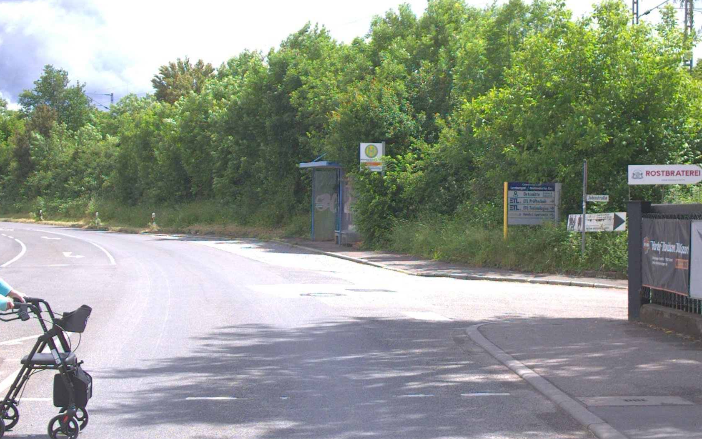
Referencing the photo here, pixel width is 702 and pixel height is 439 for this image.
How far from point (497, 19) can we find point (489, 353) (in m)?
35.5

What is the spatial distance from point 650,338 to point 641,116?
950 inches

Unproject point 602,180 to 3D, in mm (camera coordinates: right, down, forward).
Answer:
(6308, -969, 35757)

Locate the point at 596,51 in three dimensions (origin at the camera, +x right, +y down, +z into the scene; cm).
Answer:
(594, -403, 3460)

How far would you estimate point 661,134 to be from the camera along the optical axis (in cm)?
3618

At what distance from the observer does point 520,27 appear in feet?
138

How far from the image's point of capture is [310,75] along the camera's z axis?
6067 cm

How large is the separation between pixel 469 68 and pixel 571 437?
38.1 m

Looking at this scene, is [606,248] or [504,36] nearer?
[606,248]

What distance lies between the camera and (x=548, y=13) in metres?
41.1

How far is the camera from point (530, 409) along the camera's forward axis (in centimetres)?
1035

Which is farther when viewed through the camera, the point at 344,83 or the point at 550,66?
the point at 344,83

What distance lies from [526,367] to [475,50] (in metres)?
29.7

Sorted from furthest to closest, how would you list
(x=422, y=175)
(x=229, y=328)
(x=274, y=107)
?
(x=274, y=107), (x=422, y=175), (x=229, y=328)

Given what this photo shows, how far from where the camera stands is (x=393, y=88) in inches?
1821

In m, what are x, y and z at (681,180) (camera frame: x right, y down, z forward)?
(7.72, -0.92, 33.40)

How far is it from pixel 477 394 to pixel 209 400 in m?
2.08

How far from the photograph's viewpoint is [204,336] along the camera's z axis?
16.1 metres

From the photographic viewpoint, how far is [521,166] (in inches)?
1490

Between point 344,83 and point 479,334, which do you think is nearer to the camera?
point 479,334

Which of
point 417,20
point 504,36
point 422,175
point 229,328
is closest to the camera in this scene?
point 229,328

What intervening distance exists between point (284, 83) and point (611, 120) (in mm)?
28452

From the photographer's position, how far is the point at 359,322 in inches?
709
